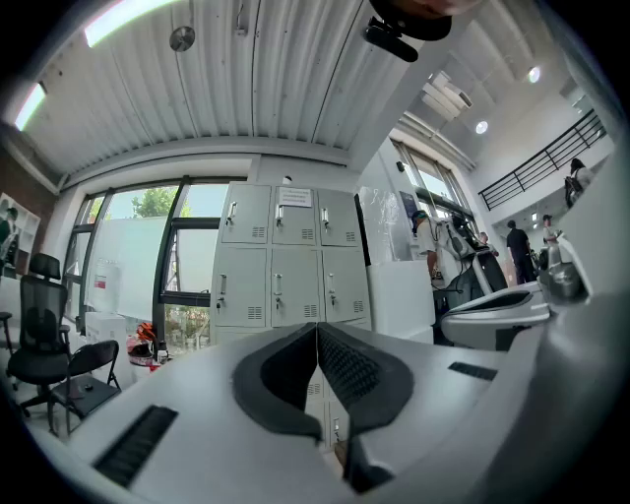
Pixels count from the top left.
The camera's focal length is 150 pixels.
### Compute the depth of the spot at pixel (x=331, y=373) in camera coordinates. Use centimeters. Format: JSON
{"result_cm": 8.3}

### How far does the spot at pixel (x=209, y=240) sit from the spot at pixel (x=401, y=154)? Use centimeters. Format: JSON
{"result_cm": 434.8}

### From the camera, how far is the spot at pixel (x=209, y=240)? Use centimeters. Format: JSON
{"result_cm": 146.2}

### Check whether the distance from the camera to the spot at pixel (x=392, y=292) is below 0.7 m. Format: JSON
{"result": false}

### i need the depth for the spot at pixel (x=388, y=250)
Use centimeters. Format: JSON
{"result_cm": 103.6}

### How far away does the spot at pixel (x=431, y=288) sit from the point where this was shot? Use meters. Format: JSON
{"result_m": 0.946}

